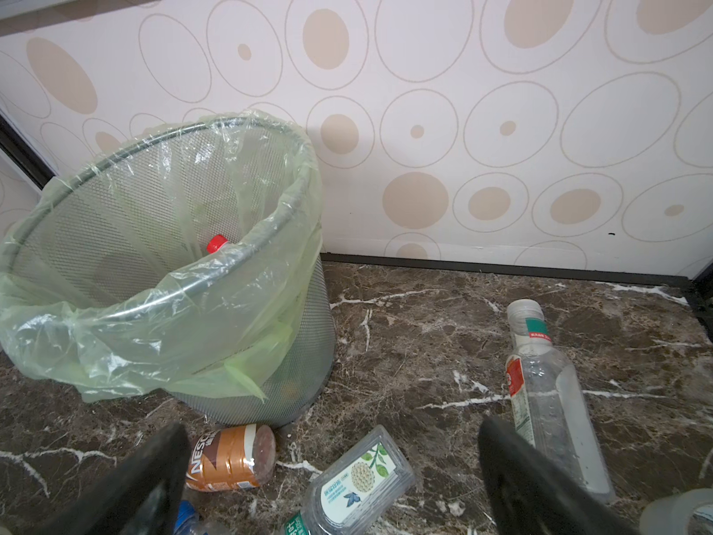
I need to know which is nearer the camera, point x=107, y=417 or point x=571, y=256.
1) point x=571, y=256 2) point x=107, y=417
2)
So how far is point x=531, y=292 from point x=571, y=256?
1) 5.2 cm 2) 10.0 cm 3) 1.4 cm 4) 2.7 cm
2)
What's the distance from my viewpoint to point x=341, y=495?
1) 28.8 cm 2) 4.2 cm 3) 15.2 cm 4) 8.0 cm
1)
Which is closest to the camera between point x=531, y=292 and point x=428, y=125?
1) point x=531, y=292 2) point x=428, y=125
2)
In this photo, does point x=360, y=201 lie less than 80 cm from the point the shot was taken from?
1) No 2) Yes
2)
